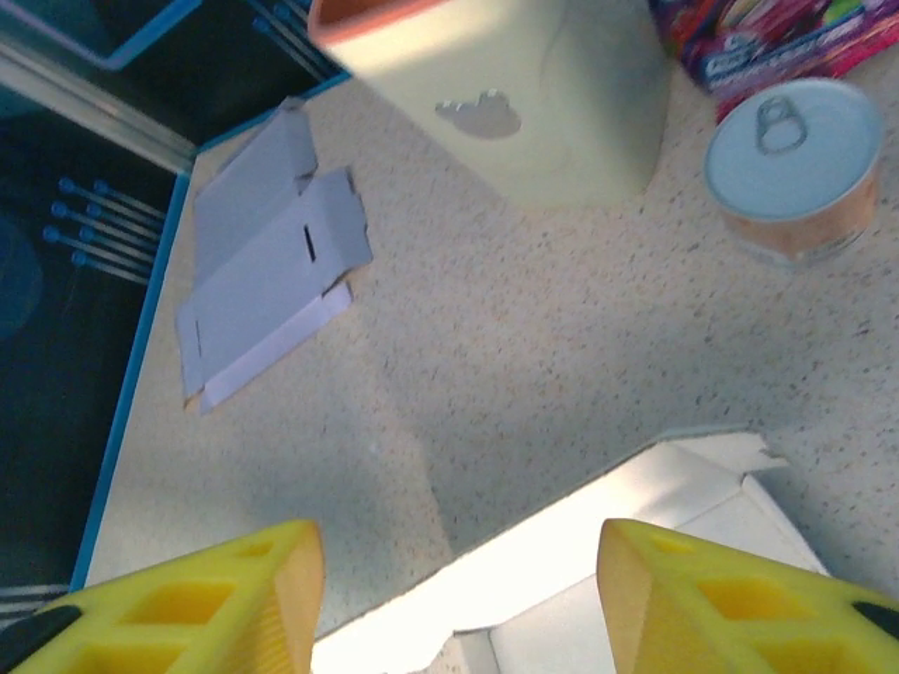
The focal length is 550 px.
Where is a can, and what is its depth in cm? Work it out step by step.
Pixel: (794, 155)
Edge pixels: (763, 90), (842, 247)
Span in pixels = sqrt((842 - 763)**2 + (247 - 90)**2) = 176 px
Actual span ~ 9.1 cm
Depth = focal length * actual span / span in pixels = 550 * 9.1 / 176 = 28.4 cm
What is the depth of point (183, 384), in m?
0.66
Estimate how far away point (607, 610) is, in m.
0.09
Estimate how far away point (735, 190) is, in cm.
27.6
